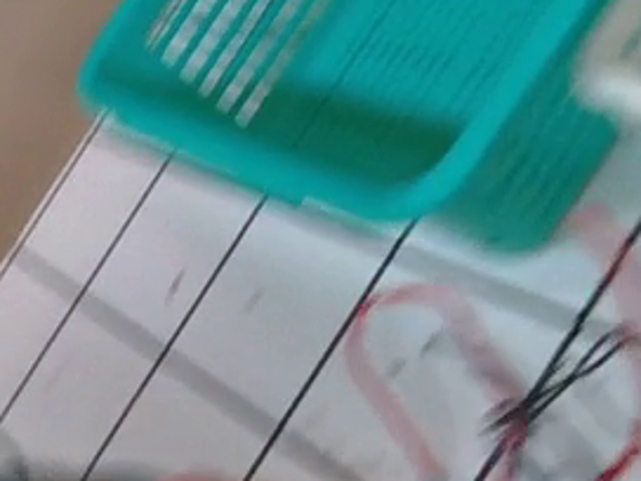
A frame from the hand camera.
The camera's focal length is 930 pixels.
<question>the point at column 583, row 281 vs the point at column 60, row 114, which is further away
1) the point at column 583, row 281
2) the point at column 60, row 114</question>
<answer>2)</answer>
<question>Given the point at column 333, row 406 and the point at column 222, row 60, return the one closer to the camera.
1) the point at column 222, row 60
2) the point at column 333, row 406</question>
<answer>2)</answer>
<question>What's the distance from my viewpoint to the point at column 373, row 411?
1) 11.2 centimeters
2) 76.0 centimeters
3) 21.2 centimeters
4) 40.1 centimeters</question>
<answer>4)</answer>
<question>Find the real distance, not the image one, between the point at column 477, row 38 and the point at column 222, row 60.
1) 13.4 centimeters
2) 6.5 centimeters</question>
<answer>1)</answer>
<question>Range to the point at column 316, row 262?
1) 30.5 centimeters
2) 20.1 centimeters
3) 46.5 centimeters</question>
<answer>3)</answer>
<question>I want to know how far the point at column 477, row 38 is from the camera.
1) 21.7 centimeters
2) 47.8 centimeters
3) 9.9 centimeters</question>
<answer>2)</answer>
<question>How far is the point at column 583, row 281 from the point at column 316, row 262?
1) 13.4 centimeters
2) 6.5 centimeters
3) 57.0 centimeters
4) 27.7 centimeters</question>
<answer>1)</answer>
